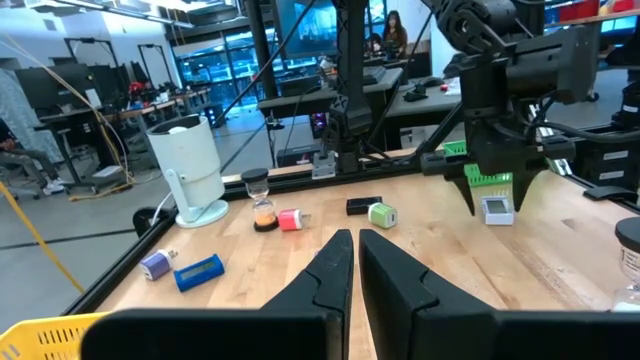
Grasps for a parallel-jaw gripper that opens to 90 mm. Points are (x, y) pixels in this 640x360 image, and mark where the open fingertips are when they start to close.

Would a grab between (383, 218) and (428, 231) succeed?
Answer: No

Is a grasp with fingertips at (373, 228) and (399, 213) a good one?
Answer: Yes

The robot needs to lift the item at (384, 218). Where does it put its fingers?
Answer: [[364, 223], [402, 218]]

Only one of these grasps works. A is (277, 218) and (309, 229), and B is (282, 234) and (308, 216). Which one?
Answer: B

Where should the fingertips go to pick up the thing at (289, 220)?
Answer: [[278, 234], [306, 216]]

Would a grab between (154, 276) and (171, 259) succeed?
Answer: No

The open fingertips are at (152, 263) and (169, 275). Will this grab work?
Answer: Yes

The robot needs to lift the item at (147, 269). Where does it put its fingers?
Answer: [[135, 284], [187, 252]]

